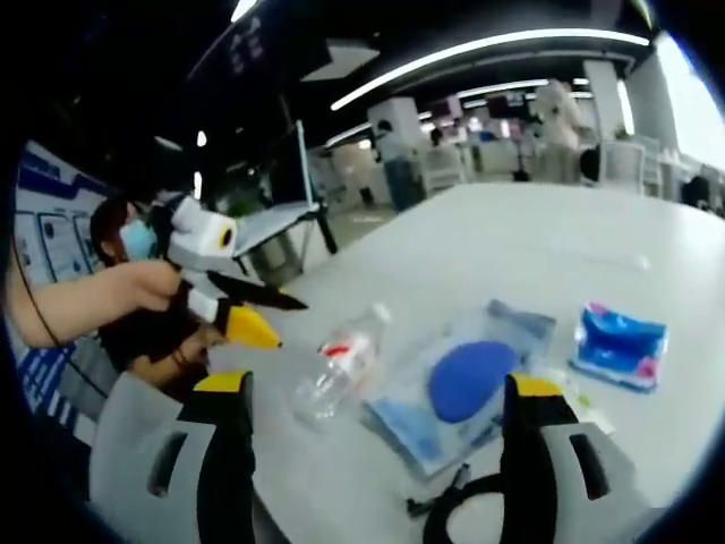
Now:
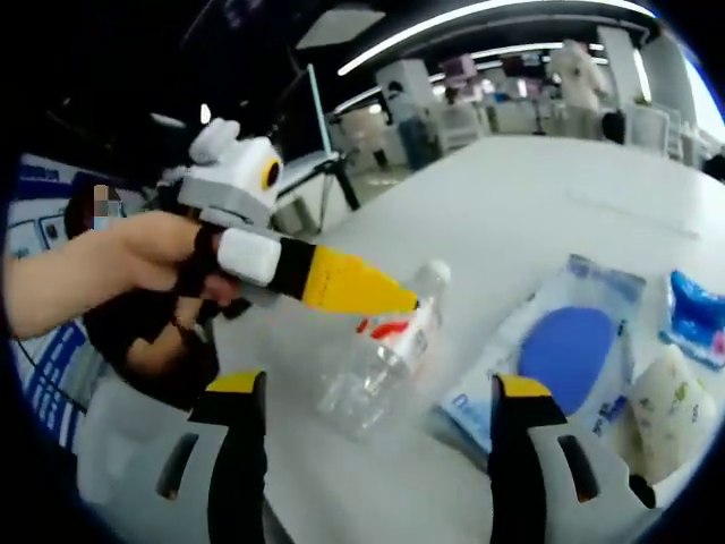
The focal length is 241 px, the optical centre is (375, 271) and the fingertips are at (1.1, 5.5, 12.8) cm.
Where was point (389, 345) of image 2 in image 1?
[336, 361]
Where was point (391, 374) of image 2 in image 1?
[337, 381]
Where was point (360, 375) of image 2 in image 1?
[317, 381]
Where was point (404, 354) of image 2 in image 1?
[347, 368]
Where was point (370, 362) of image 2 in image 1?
[324, 372]
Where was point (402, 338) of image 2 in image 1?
[345, 357]
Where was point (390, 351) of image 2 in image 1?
[337, 366]
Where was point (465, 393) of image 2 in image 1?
[386, 397]
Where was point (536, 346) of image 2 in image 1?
[444, 370]
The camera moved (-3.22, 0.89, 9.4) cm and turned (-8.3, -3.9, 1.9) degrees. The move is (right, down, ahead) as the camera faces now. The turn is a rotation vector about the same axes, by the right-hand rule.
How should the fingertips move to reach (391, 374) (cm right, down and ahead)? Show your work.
In image 1: (337, 381)
Lens distortion: too large to triangulate
Depth: about 15.9 cm
Right of the camera: about 1.1 cm
Down from the camera: about 7.3 cm
From the fingertips = (right, down, depth) - fingertips = (1.1, 7.3, 15.9) - (1.1, 5.5, 12.8) = (0.0, 1.8, 3.1) cm
Is that point where the fingertips would close? no
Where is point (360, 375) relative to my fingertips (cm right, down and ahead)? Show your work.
In image 1: (317, 381)
Lens distortion: too large to triangulate
Depth: about 15.6 cm
Right of the camera: about -1.0 cm
Down from the camera: about 7.2 cm
From the fingertips = (right, down, depth) - fingertips = (-1.0, 7.2, 15.6) - (1.1, 5.5, 12.8) = (-2.1, 1.7, 2.8) cm
Is that point where the fingertips would close? no
